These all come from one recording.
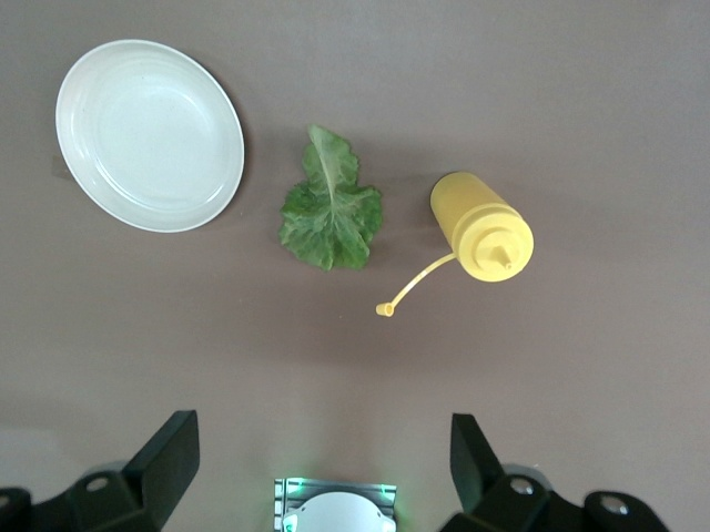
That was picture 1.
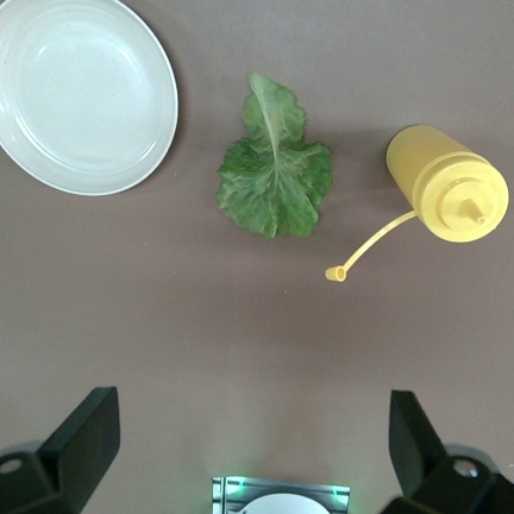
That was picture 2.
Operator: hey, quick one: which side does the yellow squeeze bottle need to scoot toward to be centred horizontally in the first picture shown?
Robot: Left.
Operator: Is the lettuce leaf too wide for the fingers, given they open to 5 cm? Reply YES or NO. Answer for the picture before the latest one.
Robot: YES.
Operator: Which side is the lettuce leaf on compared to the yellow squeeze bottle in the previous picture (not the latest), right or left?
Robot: Left.
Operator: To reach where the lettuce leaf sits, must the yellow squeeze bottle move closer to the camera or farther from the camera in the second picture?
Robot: Farther.
